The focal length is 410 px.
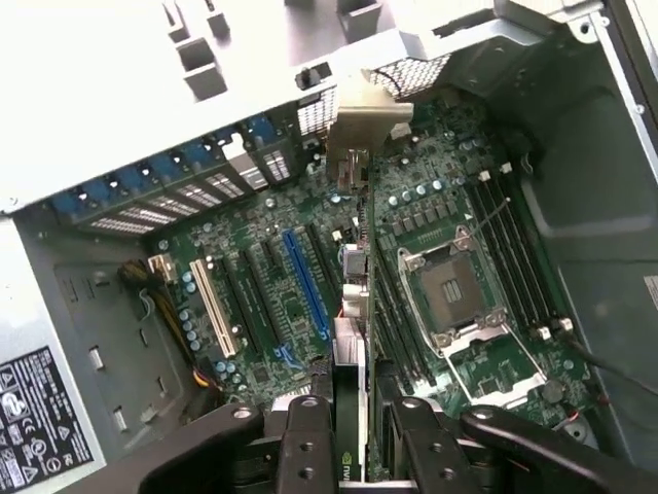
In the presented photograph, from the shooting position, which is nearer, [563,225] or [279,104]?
[279,104]

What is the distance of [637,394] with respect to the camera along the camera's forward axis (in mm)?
306

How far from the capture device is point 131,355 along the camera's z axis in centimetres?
27.1

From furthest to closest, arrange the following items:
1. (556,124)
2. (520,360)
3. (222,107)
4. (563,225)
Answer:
(520,360) > (563,225) > (556,124) > (222,107)

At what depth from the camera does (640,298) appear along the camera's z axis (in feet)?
0.88

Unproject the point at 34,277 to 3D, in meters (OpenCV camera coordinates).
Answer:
(-0.154, 0.013, 0.210)

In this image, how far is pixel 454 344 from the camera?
34.4 cm

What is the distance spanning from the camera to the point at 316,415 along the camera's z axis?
10.2 cm

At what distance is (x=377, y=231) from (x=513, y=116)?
145mm

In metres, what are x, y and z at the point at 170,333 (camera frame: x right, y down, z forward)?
(-0.132, 0.069, 0.339)

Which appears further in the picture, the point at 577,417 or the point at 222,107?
the point at 577,417

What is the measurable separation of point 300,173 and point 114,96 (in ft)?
0.62

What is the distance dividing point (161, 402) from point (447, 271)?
249 millimetres

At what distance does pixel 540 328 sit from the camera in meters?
0.34

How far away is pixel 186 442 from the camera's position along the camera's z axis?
0.09 metres

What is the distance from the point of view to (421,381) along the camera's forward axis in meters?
0.35

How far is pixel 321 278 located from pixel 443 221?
0.12 m
